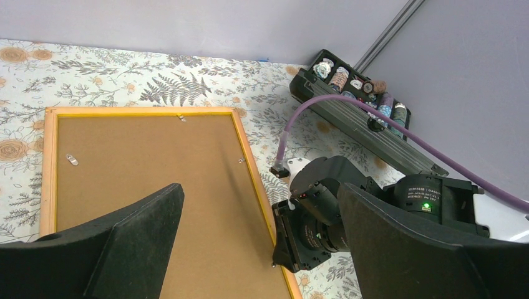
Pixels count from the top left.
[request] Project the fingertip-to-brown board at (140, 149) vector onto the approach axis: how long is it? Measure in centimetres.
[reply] 22.3cm
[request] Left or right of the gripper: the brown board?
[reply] Left
